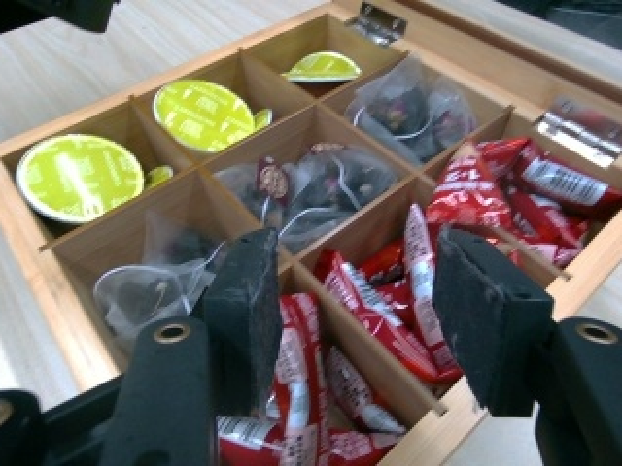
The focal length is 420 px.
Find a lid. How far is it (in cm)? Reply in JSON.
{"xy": [78, 177], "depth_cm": 19.8}
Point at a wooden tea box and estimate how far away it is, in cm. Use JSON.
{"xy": [510, 80], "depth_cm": 21.5}
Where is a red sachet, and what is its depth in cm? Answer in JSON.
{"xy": [467, 202], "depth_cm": 15.0}
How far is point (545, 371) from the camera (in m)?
0.068
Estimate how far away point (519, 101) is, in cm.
21.1
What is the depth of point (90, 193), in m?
0.196
